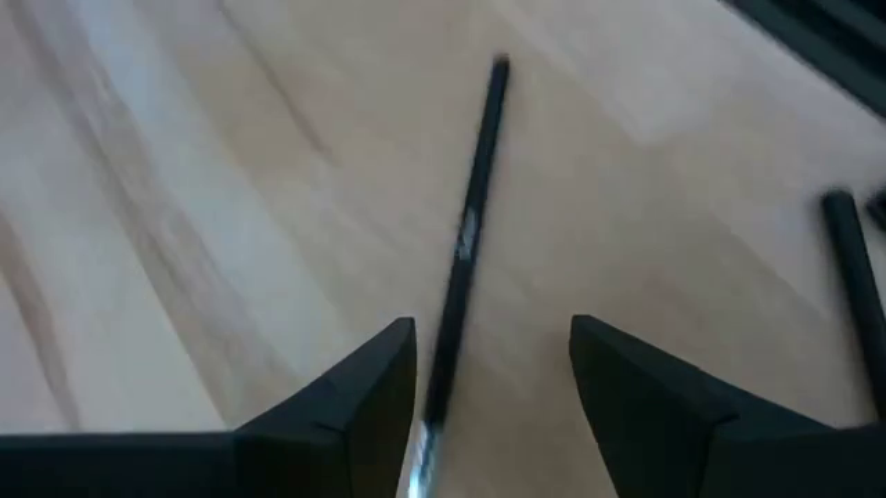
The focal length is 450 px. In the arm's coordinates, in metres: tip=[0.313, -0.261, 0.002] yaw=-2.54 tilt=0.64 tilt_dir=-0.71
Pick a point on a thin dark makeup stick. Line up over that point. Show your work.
Thin dark makeup stick: pixel (450, 331)
Where the gripper would land: (491, 334)
Error right in the image ≈ -0.010 m
Error up in the image ≈ 0.001 m
Image right, in the arm's axes = (cos(yaw), sin(yaw)) = (cos(-2.54), sin(-2.54)) = (-0.824, -0.566)
Image up, in the arm's axes = (-sin(yaw), cos(yaw)) = (0.566, -0.824)
Move = error right × image right + error up × image up = -0.010 × (-0.824, -0.566) + 0.001 × (0.566, -0.824) = (0.009, 0.005) m
New position = tip + move = (0.313, -0.261) + (0.009, 0.005) = (0.322, -0.256) m
Length of the move = √(0.009² + 0.005²) = 0.010 m
Lined up already (within 0.02 m)? 0.010 < 0.02, so yes
